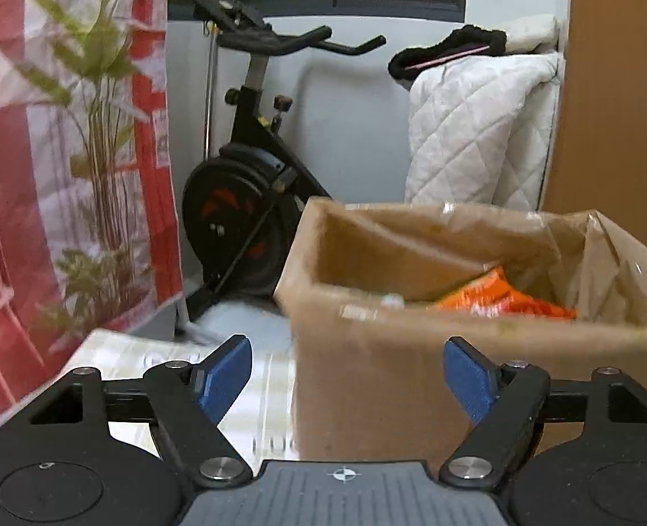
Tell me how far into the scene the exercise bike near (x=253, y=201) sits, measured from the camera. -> 126.5 cm
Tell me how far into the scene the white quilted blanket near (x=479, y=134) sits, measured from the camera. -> 74.6 cm
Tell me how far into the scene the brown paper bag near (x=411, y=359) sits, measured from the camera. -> 22.3 cm
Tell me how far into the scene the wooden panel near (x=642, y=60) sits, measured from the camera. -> 45.9 cm
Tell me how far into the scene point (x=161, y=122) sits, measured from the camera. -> 98.3 cm
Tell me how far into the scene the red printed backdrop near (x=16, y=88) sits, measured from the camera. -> 60.2 cm
